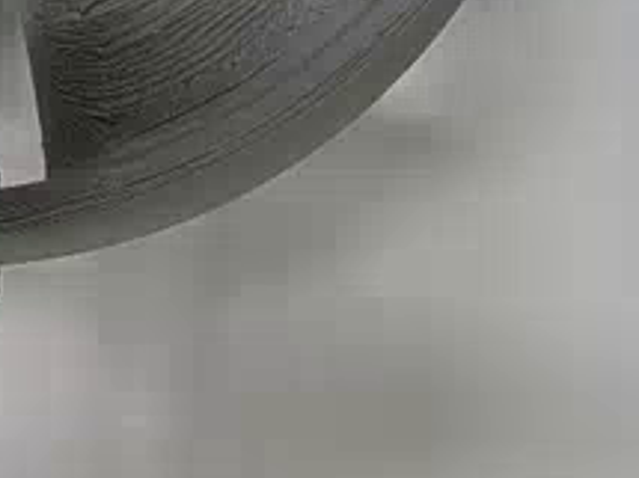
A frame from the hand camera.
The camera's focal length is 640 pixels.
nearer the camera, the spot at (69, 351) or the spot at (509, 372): the spot at (69, 351)
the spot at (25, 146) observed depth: 221 mm
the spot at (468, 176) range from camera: 260 mm
